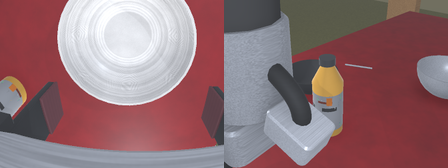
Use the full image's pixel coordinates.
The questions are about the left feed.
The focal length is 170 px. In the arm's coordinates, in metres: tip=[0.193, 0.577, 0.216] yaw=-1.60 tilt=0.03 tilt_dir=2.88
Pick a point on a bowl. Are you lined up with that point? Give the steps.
Bowl: at (126, 37)
Where the gripper would land: (135, 39)
Offset right in the image ≈ -0.010 m
Offset up in the image ≈ 0.001 m
Image right, in the arm's axes = (cos(yaw), sin(yaw)) = (cos(-1.60), sin(-1.60)) = (-0.029, -1.000)
Image up, in the arm's axes = (-sin(yaw), cos(yaw)) = (1.000, -0.029)
Move = offset right × image right + offset up × image up = -0.010 × (-0.029, -1.000) + 0.001 × (1.000, -0.029) = (0.001, 0.010) m
Target = tip + move = (0.193, 0.577) + (0.001, 0.010) = (0.194, 0.587) m
Length of the move = √(0.001² + 0.010²) = 0.010 m
Lined up (within 0.02 m)? 0.010 < 0.02, so yes
